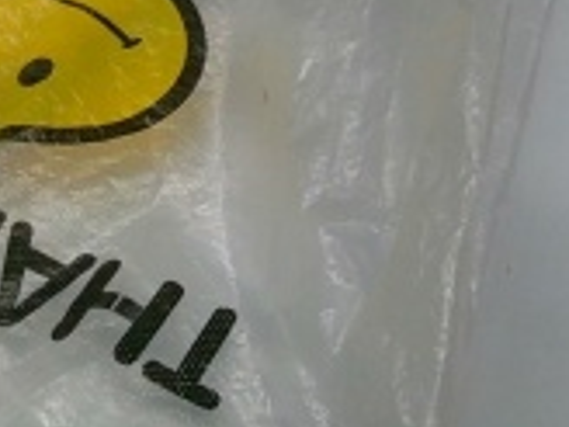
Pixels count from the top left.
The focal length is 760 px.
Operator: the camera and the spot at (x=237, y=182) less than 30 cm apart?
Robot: Yep
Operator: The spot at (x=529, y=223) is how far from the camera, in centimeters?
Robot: 20.5 cm
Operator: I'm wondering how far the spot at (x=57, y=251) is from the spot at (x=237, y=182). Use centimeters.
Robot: 5.2 cm
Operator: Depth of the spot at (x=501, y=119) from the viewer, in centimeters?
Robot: 22.3 cm
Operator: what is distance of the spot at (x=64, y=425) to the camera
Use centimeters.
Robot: 17.3 cm
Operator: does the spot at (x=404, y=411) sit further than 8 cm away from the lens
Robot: Yep
